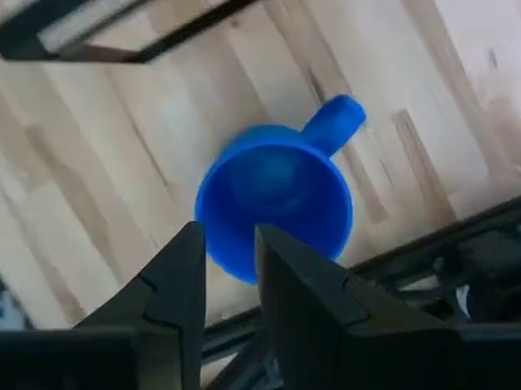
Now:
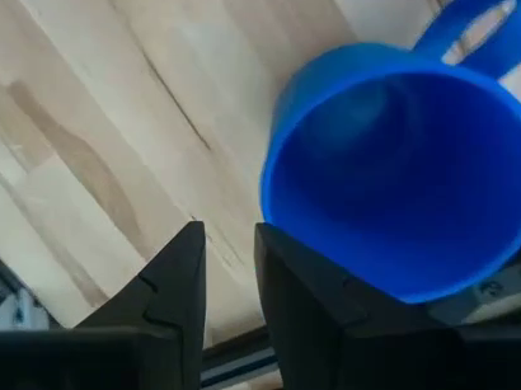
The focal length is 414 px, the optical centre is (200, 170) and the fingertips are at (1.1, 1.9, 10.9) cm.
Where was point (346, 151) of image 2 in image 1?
[261, 194]
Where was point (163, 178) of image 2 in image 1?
[131, 206]
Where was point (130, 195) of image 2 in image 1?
[105, 216]
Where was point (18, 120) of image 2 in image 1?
[28, 153]
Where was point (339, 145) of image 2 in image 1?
[257, 190]
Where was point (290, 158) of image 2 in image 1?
[218, 193]
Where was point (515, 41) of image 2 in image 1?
[341, 134]
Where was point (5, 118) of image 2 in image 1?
[19, 151]
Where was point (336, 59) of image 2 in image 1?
[254, 133]
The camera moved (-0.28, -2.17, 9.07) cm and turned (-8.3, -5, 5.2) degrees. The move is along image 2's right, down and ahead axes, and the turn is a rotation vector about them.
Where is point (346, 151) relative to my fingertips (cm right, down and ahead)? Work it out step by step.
In image 1: (261, 194)
Lens distortion: small
Without the rotation = (261, 194) rotated by (8.3, 5, -5.2) degrees = (298, 126)
Shift in x = 298 - 346 = -48 px
Pixels from centre = 298 - 200 = 98 px
Depth = (focal length * move right - pixels from centre * move ahead) / shift = (414 * (-0.28) - 98 * 9.07) / (-48) = (-115.92 - 888.86) / (-48) = -1004.78 / (-48) = 20.9 cm
Right of the camera = (x - centre x) * depth / focal length = (346 - 200) * 20.9 / 414 = 7.4 cm
Down from the camera = (y - centre y) * depth / focal length = (151 - 170) * 20.9 / 414 = -1.0 cm
From the fingertips = (right, down, depth) - fingertips = (7.4, -1.0, 20.9) - (1.1, 1.9, 10.9) = (6.3, -2.9, 10.0) cm
Is that point where the fingertips would close? no
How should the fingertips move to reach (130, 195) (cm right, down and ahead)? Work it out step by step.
In image 1: (105, 216)
Lens distortion: small
Without the rotation = (105, 216) rotated by (8.3, 5, -5.2) degrees = (145, 162)
Shift in y = 162 - 195 = -33 px
Pixels from centre = 162 - 170 = -8 px
Depth = (focal length * move down - pixels from centre * move ahead) / shift = (414 * (-2.17) - (-8) * 9.07) / (-33) = (-898.38 - (-72.56)) / (-33) = -825.82 / (-33) = 25.0 cm
Right of the camera = (x - centre x) * depth / focal length = (130 - 200) * 25.0 / 414 = -4.2 cm
Down from the camera = (y - centre y) * depth / focal length = (195 - 170) * 25.0 / 414 = 1.5 cm
From the fingertips = (right, down, depth) - fingertips = (-4.2, 1.5, 25.0) - (1.1, 1.9, 10.9) = (-5.3, -0.4, 14.1) cm
Is that point where the fingertips would close? no
